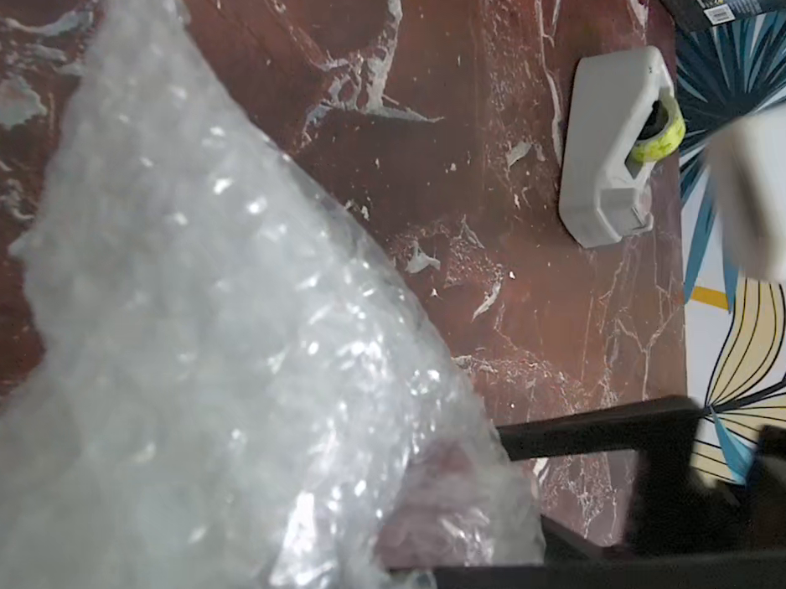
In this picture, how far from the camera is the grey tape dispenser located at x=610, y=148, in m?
0.351
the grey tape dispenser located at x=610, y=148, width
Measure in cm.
6.5
